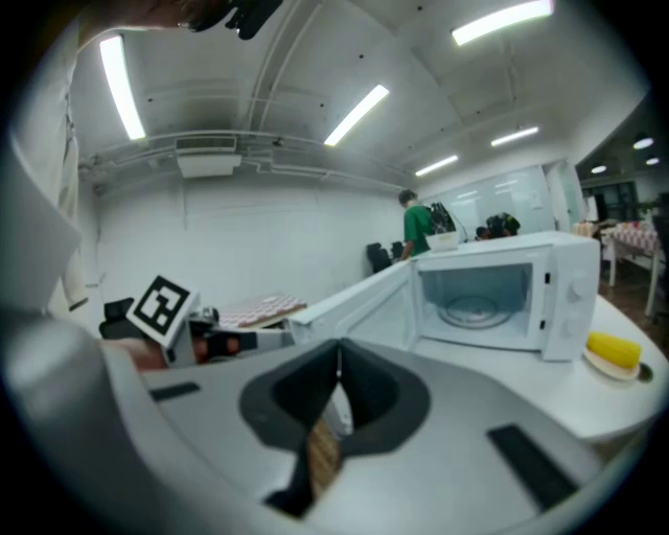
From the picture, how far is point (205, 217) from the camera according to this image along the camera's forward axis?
2188 mm

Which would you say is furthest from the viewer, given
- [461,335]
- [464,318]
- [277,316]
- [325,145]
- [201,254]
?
[325,145]

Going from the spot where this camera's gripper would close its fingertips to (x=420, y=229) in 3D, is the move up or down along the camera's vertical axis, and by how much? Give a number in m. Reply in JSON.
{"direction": "up", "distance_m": 0.360}

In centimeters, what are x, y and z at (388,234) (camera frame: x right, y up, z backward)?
(152.6, 87.7, -460.3)

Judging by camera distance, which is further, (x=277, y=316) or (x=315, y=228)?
(x=315, y=228)

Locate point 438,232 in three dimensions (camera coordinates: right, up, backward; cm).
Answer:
(87.2, 26.9, -122.0)

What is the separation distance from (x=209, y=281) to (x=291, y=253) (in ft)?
5.062

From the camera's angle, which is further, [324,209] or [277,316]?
[324,209]

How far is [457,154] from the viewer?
11.847ft

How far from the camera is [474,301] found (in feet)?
1.483

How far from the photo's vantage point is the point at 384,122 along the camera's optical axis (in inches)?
109.74

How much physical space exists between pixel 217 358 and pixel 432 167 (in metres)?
5.182

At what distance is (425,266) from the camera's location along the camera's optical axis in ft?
1.274

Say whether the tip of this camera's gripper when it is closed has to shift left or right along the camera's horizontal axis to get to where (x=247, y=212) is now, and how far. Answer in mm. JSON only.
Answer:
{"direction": "left", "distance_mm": 1661}

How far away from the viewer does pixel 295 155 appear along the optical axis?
2951 mm

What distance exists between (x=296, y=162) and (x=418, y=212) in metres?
2.850

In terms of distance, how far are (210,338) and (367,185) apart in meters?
4.894

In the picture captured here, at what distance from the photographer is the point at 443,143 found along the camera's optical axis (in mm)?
3414

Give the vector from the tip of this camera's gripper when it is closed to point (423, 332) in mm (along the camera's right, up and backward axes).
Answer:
(264, -155, -308)

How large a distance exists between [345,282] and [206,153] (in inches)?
139.91

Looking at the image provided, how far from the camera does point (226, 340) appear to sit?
0.136m

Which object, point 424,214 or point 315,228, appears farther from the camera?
point 315,228

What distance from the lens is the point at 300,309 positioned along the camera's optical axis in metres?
1.195

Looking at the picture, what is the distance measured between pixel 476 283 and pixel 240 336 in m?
0.693

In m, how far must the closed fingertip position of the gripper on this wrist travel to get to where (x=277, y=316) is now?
1.119

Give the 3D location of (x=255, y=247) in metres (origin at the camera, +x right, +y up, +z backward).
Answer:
(-1.485, 0.296, -2.645)

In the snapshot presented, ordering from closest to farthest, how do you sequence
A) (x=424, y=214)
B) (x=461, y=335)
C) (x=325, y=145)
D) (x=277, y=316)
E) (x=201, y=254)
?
1. (x=461, y=335)
2. (x=277, y=316)
3. (x=424, y=214)
4. (x=201, y=254)
5. (x=325, y=145)
